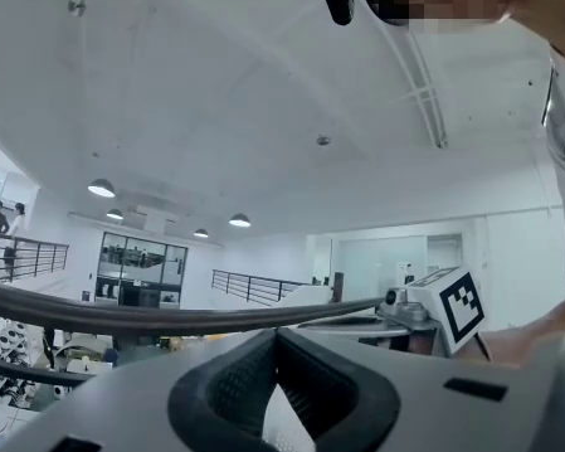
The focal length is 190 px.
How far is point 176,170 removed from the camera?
13.747ft

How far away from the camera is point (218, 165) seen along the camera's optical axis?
13.270 ft

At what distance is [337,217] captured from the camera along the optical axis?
151.15 inches

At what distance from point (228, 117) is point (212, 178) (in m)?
2.047

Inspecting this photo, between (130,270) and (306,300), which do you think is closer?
(306,300)

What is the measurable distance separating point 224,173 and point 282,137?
1814 mm

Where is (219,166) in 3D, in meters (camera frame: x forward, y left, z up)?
(4.097, 1.431, 1.369)

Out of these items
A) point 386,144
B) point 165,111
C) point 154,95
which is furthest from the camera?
point 386,144

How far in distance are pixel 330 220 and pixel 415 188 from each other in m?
1.749

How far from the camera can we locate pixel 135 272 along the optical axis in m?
5.420

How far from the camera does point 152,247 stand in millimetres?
5695

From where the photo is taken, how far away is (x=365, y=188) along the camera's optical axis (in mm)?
3514

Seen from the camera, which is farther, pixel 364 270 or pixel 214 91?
pixel 364 270

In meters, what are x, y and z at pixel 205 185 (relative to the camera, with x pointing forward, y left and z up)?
(4.896, 2.100, 1.120)

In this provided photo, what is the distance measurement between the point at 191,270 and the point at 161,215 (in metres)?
2.143

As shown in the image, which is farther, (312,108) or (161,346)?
(161,346)

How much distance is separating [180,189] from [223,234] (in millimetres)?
2239

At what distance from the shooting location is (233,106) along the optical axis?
257.2 centimetres

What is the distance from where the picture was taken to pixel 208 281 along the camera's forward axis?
6351mm

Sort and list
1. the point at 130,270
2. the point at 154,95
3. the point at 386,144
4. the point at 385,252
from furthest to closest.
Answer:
the point at 130,270 > the point at 385,252 > the point at 386,144 > the point at 154,95

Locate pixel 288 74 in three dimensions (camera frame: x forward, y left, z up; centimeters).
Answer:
(200.6, -10.3, 188.5)

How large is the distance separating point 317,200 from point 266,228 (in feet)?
5.563

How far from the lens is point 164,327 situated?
447mm
